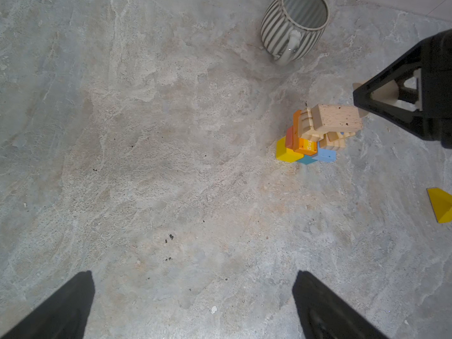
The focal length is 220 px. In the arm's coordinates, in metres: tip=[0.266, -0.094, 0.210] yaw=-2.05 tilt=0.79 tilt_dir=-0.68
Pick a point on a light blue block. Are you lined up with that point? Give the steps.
Light blue block: pixel (327, 155)
Spot straight below the gripper: (161, 249)
Gap right in the image ~ 0.223 m
Gap up in the image ~ 0.115 m
Image right, in the arm's axes = (cos(yaw), sin(yaw)) = (cos(-2.05), sin(-2.05)) = (-0.461, -0.887)
Image up, in the arm's axes = (-sin(yaw), cos(yaw)) = (0.887, -0.461)
Move = gap right * image right + gap up * image up = 0.223 * (-0.461, -0.887) + 0.115 * (0.887, -0.461) = (-0.001, -0.251) m
Goal = tip + move = (0.266, -0.094) + (-0.001, -0.251) = (0.265, -0.345) m
Distance to move = sqrt((-0.001)**2 + (-0.251)**2) = 0.251 m
Lined up (within 0.02 m)? 0.251 >= 0.02, so no
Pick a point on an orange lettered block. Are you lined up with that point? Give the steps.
Orange lettered block: pixel (307, 144)
Spot straight below the gripper: (161, 249)
Gap right in the image ~ 0.194 m
Gap up in the image ~ 0.128 m
Image right, in the arm's axes = (cos(yaw), sin(yaw)) = (cos(-2.05), sin(-2.05)) = (-0.461, -0.887)
Image up, in the arm's axes = (-sin(yaw), cos(yaw)) = (0.887, -0.461)
Move = gap right * image right + gap up * image up = 0.194 * (-0.461, -0.887) + 0.128 * (0.887, -0.461) = (0.024, -0.231) m
Goal = tip + move = (0.266, -0.094) + (0.024, -0.231) = (0.290, -0.325) m
Distance to move = sqrt(0.024**2 + (-0.231)**2) = 0.232 m
Lined up (within 0.02 m)? 0.232 >= 0.02, so no
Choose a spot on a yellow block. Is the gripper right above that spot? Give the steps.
Yellow block: pixel (285, 152)
Spot straight below the gripper: (161, 249)
Gap right in the image ~ 0.182 m
Gap up in the image ~ 0.127 m
Image right, in the arm's axes = (cos(yaw), sin(yaw)) = (cos(-2.05), sin(-2.05)) = (-0.461, -0.887)
Image up, in the arm's axes = (-sin(yaw), cos(yaw)) = (0.887, -0.461)
Move = gap right * image right + gap up * image up = 0.182 * (-0.461, -0.887) + 0.127 * (0.887, -0.461) = (0.029, -0.220) m
Goal = tip + move = (0.266, -0.094) + (0.029, -0.220) = (0.295, -0.314) m
Distance to move = sqrt(0.029**2 + (-0.220)**2) = 0.222 m
Lined up (within 0.02 m)? 0.222 >= 0.02, so no
